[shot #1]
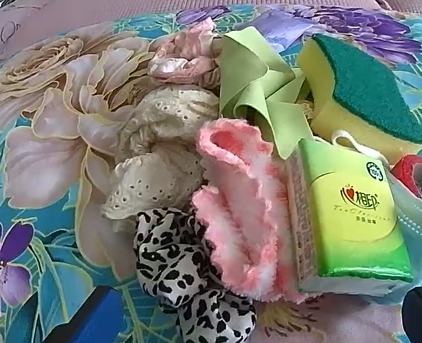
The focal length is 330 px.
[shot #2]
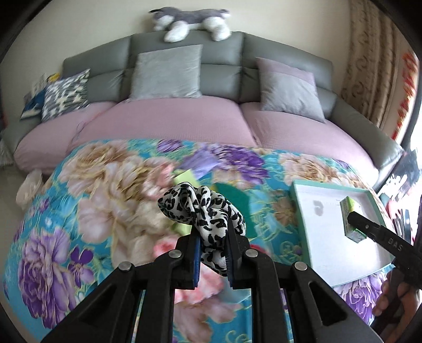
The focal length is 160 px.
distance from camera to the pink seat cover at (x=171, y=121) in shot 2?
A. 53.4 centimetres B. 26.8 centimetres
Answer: A
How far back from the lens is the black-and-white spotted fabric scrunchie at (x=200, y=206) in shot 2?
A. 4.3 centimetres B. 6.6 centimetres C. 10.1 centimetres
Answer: C
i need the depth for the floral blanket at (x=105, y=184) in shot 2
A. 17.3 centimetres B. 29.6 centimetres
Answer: B
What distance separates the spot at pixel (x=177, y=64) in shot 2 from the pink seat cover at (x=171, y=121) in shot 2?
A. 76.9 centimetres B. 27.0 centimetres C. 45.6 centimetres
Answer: C
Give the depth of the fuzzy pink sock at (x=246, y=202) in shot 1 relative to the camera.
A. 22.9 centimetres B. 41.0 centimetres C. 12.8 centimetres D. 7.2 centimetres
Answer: C
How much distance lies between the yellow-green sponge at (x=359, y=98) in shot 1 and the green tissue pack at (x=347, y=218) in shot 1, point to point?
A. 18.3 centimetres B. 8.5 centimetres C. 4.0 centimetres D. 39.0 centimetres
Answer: B
